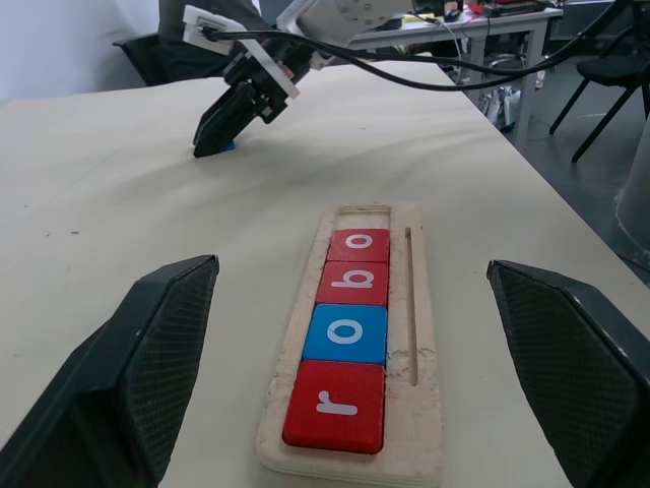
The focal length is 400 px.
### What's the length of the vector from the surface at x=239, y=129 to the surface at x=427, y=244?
roughly 21.7 centimetres

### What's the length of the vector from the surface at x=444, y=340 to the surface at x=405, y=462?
roughly 5.6 centimetres

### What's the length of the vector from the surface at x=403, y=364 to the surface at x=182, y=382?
roughly 8.6 centimetres

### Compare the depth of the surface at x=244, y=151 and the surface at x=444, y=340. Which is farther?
the surface at x=244, y=151

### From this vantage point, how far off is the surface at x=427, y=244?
roughly 21.2 centimetres

